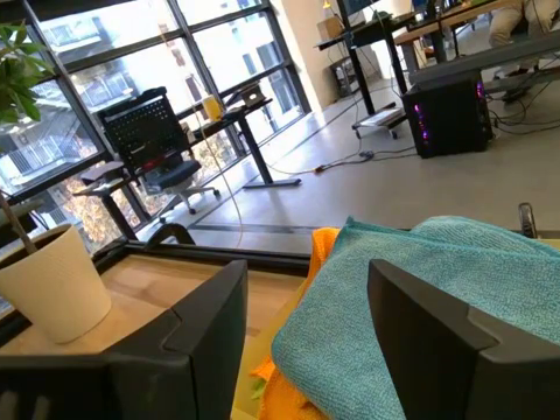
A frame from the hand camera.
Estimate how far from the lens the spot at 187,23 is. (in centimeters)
413.4 centimeters
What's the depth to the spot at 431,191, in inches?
91.6 inches
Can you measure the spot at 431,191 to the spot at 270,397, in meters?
2.294 meters
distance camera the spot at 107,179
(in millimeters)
2984 millimeters
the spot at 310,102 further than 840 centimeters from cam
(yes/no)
No
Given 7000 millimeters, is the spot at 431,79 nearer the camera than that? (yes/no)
Yes
